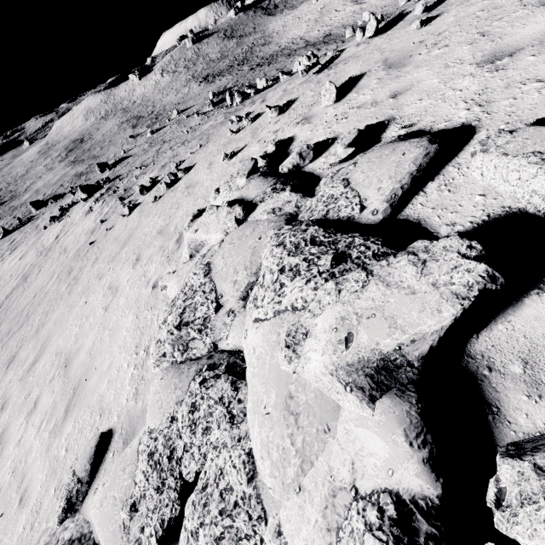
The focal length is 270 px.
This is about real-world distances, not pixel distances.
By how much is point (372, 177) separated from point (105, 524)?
491 cm

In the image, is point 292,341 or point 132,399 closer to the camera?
point 292,341

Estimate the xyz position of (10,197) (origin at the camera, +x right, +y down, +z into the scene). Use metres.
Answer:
(-54.14, -15.41, 56.34)

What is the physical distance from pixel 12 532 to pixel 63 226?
22359mm

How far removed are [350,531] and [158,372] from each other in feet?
10.4

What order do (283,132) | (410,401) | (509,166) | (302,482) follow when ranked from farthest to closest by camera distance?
1. (283,132)
2. (509,166)
3. (302,482)
4. (410,401)

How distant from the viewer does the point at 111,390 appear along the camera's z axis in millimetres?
4824

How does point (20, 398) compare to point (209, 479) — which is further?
point (20, 398)

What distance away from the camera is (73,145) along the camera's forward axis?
242 feet

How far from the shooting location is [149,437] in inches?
125

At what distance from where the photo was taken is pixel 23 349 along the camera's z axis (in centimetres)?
927

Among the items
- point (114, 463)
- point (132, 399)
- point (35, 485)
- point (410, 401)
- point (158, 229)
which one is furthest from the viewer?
point (158, 229)

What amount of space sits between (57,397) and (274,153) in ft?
24.3

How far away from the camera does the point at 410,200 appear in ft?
10.2

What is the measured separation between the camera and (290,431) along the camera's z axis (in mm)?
2098

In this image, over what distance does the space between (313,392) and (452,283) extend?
1.28 m

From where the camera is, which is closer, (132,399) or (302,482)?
(302,482)

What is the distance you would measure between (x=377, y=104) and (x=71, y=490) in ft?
25.5

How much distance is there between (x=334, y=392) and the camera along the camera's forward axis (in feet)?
6.62

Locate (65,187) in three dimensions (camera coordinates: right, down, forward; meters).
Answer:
(-31.70, -12.95, 41.66)

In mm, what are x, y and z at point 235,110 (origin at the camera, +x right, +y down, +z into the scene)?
(-2443, -10697, 17969)

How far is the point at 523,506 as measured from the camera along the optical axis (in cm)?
131

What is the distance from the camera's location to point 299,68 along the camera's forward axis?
8.62 m
